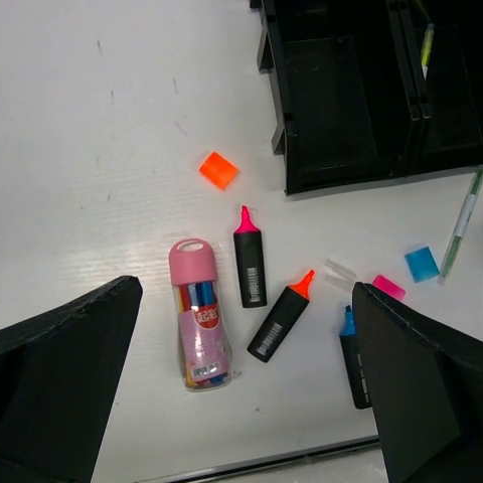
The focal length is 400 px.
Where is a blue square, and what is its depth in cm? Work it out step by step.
Pixel: (422, 262)
Opposite edges: (417, 251), (428, 279)
Apparent size = sqrt((428 - 417)^2 + (279 - 251)^2) = 30 px
Physical size: about 3.1 cm
Depth = focal length * physical size / apparent size = 400 * 3.1 / 30 = 41.3 cm
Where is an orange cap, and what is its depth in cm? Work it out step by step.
Pixel: (215, 168)
Opposite edges: (205, 160), (231, 180)
Apparent size = sqrt((231 - 205)^2 + (180 - 160)^2) = 33 px
Physical size: about 3.2 cm
Depth = focal length * physical size / apparent size = 400 * 3.2 / 33 = 38.8 cm
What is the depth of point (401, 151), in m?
0.36
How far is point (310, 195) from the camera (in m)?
0.41
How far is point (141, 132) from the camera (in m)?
0.40
